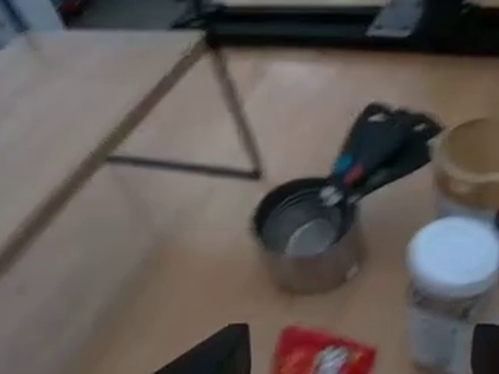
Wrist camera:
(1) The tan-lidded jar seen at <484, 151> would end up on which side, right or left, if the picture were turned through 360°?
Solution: right
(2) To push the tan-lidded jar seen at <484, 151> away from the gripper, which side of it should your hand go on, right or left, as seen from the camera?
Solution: left
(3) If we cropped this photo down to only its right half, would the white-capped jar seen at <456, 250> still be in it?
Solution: yes
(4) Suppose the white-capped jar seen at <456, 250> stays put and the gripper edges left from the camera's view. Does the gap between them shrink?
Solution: no
